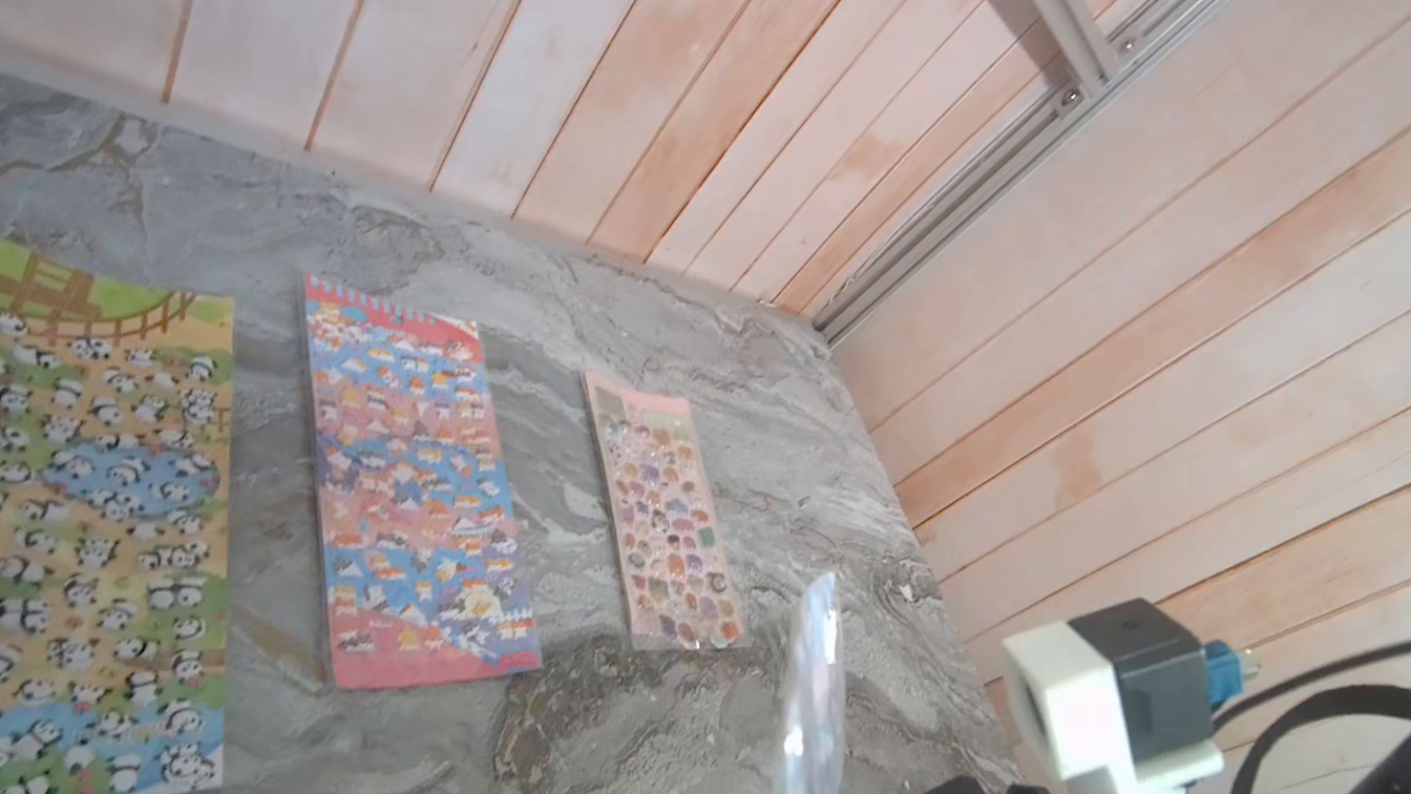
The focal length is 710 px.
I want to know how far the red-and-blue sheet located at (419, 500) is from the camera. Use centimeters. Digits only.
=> 37
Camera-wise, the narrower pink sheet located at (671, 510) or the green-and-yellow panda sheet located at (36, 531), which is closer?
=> green-and-yellow panda sheet
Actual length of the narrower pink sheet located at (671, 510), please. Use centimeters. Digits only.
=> 19
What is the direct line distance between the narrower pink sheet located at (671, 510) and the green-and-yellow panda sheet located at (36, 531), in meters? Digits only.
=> 0.31
